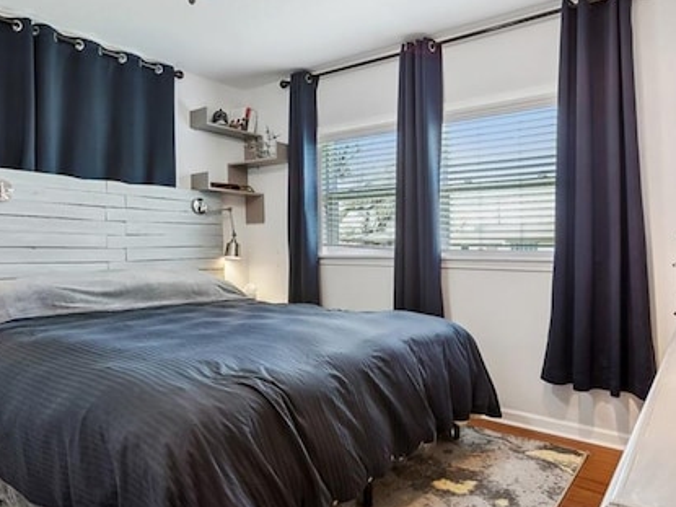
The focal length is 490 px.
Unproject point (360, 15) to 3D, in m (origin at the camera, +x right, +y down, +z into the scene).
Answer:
(0.14, -1.45, 3.12)

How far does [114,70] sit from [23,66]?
619 mm

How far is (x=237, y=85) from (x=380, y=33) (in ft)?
5.05

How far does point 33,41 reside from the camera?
3069 millimetres

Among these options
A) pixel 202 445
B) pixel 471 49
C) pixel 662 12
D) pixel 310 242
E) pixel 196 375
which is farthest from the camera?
pixel 310 242

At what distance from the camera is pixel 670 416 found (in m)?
0.89

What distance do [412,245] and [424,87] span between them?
105 cm

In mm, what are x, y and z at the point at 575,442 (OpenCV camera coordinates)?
(1373, 1096, 2777)

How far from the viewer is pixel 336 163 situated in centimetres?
404

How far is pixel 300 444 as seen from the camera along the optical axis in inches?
55.8

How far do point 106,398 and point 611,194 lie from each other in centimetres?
262

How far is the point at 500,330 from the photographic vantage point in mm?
3158

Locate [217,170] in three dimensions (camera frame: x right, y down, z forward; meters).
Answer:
(-1.05, -0.71, 4.27)

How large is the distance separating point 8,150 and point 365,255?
7.98ft

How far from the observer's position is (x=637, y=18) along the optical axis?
2770mm

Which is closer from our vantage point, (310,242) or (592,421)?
(592,421)

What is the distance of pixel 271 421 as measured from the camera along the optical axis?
4.54ft

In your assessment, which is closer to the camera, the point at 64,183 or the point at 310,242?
the point at 64,183

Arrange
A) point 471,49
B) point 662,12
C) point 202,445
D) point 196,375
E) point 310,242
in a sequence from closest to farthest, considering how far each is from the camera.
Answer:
point 202,445 < point 196,375 < point 662,12 < point 471,49 < point 310,242

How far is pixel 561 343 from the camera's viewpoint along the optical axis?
2838 mm

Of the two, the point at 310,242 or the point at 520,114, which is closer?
the point at 520,114

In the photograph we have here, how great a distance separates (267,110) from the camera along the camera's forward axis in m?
4.36

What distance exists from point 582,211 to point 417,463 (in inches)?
64.6
